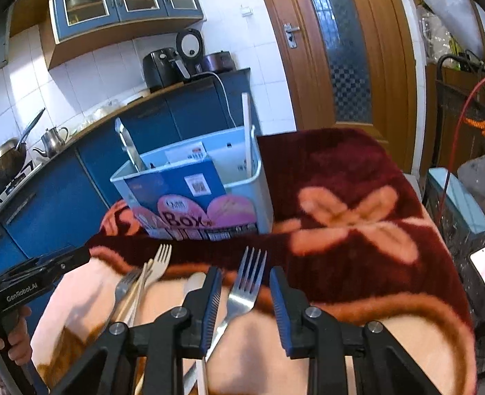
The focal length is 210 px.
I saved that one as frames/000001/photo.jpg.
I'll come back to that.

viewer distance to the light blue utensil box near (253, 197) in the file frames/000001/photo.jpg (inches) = 8.5
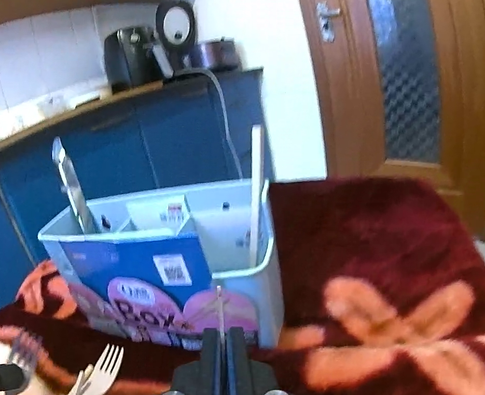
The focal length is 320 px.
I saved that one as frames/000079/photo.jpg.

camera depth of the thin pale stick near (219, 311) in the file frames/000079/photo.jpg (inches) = 7.9
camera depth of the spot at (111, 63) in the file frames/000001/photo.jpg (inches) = 37.8
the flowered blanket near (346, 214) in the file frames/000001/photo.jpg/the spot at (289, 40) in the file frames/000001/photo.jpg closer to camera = flowered blanket near (346, 214) in the file frames/000001/photo.jpg
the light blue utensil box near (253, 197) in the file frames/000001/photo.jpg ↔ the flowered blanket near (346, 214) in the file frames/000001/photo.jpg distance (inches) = 5.0
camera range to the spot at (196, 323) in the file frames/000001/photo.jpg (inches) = 2.8
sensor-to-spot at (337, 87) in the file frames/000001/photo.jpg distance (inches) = 43.5
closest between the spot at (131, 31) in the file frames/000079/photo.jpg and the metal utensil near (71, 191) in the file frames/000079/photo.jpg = metal utensil near (71, 191) in the file frames/000079/photo.jpg
